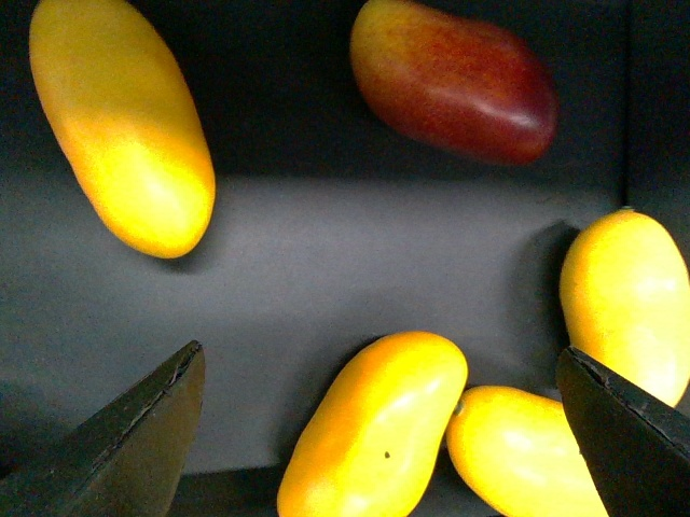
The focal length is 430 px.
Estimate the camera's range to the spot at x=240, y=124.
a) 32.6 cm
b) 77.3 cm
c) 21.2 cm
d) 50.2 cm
c)

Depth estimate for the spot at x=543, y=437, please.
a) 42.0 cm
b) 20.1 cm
b)

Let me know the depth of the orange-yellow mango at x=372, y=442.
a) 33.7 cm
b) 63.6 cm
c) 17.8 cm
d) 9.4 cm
c)

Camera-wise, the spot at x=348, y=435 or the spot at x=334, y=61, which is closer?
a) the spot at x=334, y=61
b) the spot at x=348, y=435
b)

